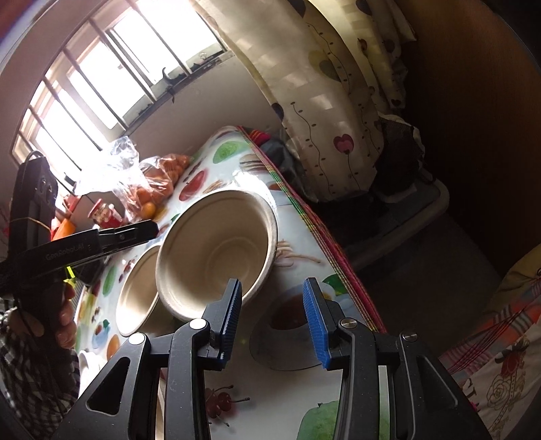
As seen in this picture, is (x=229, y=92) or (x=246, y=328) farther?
(x=229, y=92)

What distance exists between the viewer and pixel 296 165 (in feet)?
1.797

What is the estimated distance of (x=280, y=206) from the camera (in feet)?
0.785

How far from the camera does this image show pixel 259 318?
6.58 inches

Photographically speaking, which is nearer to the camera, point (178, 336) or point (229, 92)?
point (178, 336)

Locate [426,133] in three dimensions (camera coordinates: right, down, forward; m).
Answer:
(0.516, -0.320, 0.487)

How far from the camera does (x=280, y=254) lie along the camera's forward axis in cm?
19.5

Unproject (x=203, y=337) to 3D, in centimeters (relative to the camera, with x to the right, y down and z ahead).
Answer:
(-2.6, 4.2, 7.1)

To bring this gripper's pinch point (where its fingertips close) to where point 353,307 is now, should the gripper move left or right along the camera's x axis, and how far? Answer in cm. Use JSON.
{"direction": "right", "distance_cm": 6.3}

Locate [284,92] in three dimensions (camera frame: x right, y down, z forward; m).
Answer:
(0.029, -0.270, 0.345)

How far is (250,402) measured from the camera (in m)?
0.124

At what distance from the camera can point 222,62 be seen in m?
0.474

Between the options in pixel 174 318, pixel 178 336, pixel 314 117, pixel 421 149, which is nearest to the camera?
pixel 178 336

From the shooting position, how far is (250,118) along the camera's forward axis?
0.607 m

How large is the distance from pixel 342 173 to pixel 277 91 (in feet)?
0.705

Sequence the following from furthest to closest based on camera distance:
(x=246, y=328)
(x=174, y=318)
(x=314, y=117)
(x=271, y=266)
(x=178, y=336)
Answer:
(x=314, y=117) → (x=174, y=318) → (x=246, y=328) → (x=271, y=266) → (x=178, y=336)

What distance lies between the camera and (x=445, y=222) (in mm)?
569

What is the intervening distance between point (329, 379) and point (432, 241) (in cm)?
69.8

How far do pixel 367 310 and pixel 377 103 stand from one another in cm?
73.5

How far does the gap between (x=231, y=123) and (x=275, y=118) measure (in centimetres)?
14.7

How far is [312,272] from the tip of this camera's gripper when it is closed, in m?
0.054

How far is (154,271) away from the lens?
25.9 centimetres

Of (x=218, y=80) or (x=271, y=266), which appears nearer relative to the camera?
(x=271, y=266)

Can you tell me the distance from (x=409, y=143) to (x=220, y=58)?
0.600 metres

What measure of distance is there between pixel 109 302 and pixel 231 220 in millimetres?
384

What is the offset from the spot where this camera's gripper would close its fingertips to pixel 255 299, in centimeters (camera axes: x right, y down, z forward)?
(-1.4, 2.6, 5.1)

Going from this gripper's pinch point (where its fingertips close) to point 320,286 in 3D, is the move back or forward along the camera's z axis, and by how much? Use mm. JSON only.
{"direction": "forward", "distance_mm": 30}
